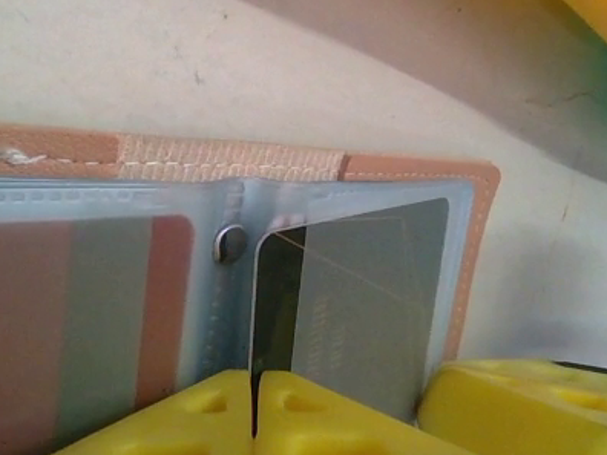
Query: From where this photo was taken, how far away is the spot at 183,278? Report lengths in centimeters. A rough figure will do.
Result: 9 centimeters
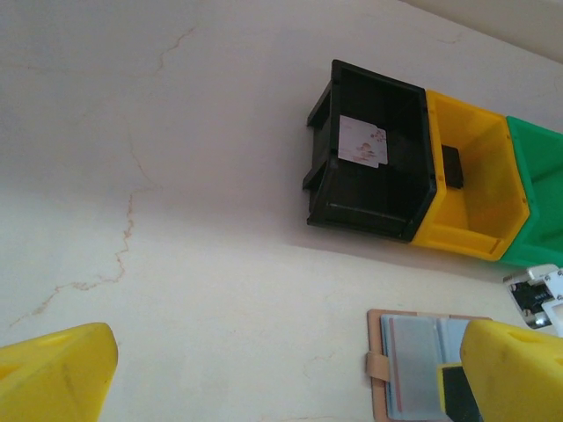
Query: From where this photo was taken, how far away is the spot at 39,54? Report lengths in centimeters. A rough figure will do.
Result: 36 centimeters
